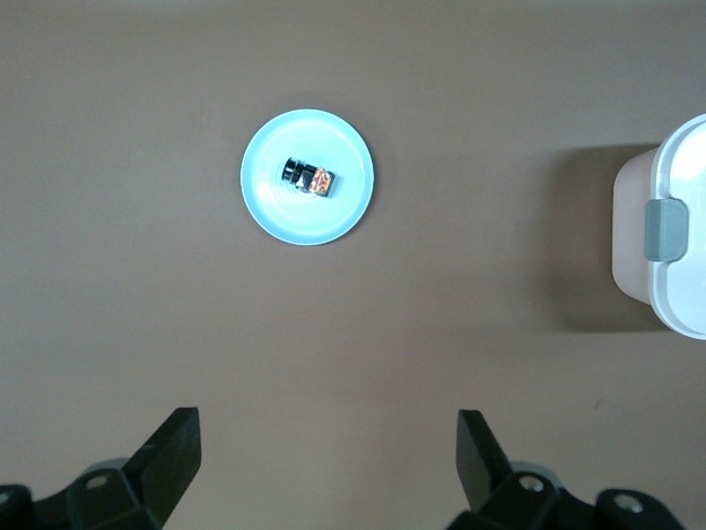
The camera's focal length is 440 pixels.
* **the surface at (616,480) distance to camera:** 63.8 cm
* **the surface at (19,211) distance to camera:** 65.9 cm
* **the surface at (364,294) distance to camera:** 63.6 cm
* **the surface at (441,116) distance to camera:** 60.3 cm
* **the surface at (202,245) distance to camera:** 64.5 cm
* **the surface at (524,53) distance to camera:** 58.8 cm
